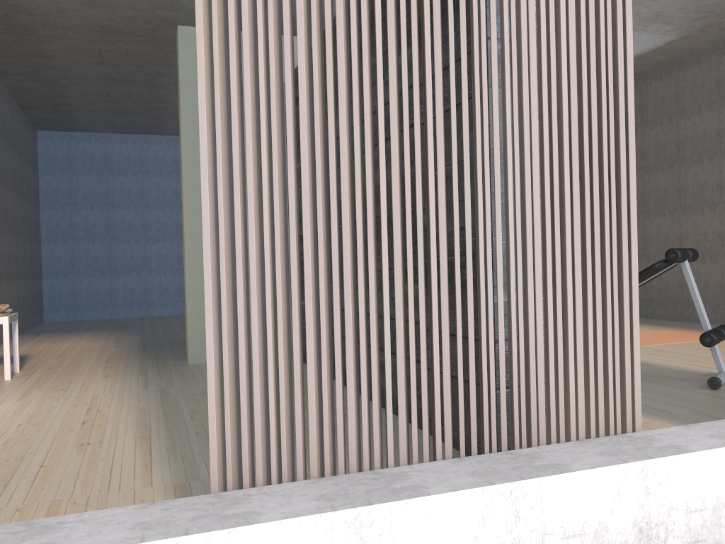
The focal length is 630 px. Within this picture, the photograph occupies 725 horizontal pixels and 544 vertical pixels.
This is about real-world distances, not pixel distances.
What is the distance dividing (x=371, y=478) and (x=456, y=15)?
1.68 m

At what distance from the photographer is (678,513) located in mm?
1414

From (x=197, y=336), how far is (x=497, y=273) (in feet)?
11.8

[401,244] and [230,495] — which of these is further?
[401,244]

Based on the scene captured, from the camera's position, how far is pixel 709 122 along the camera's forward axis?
20.5 feet

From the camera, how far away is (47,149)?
9.10m

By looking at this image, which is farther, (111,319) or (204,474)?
(111,319)

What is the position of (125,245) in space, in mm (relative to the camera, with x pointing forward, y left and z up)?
(9451, 3565, 400)

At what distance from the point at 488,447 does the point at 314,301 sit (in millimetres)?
545

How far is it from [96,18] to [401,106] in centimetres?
357

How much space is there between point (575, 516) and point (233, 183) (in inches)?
39.3

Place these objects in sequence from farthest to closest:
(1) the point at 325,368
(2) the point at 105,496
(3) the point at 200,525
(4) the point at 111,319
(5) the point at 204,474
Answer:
(4) the point at 111,319 > (5) the point at 204,474 > (2) the point at 105,496 > (1) the point at 325,368 > (3) the point at 200,525

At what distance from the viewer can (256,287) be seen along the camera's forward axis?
1305 millimetres

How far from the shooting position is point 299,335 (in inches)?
53.1

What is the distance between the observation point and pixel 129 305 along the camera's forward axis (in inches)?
373

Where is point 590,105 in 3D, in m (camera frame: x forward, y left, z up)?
(1.60, -0.58, 0.42)

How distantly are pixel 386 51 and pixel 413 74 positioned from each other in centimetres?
158

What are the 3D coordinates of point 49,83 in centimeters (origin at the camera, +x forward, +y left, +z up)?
(683, 341, 205)

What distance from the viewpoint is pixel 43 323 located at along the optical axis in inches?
349

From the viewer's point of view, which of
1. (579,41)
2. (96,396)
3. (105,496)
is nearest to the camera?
(579,41)

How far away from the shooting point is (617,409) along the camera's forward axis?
5.30 ft

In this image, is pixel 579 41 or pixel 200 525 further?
pixel 579 41

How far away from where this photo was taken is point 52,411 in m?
3.23
